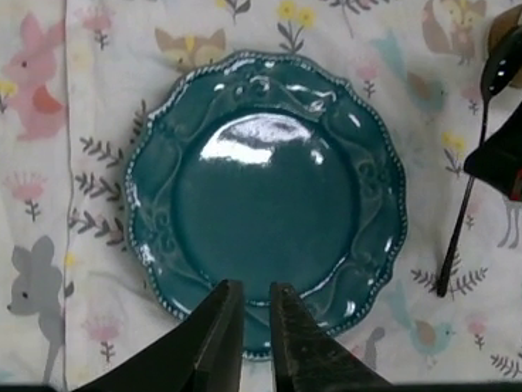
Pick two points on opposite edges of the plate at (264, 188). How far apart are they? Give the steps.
Real size ≈ 20.0 cm
Opposite edges: (144, 126), (388, 278)
Apparent size = sqrt((388 - 144)^2 + (278 - 126)^2) = 287 px
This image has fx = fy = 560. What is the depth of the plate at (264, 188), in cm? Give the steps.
Distance = focal length * real size / apparent size = 560 * 20.0 / 287 = 39.0 cm
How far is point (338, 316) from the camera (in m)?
0.39
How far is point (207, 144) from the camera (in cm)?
36.8
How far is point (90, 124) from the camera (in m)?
0.34
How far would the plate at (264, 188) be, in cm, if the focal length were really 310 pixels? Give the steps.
Distance = focal length * real size / apparent size = 310 * 20.0 / 287 = 21.6 cm
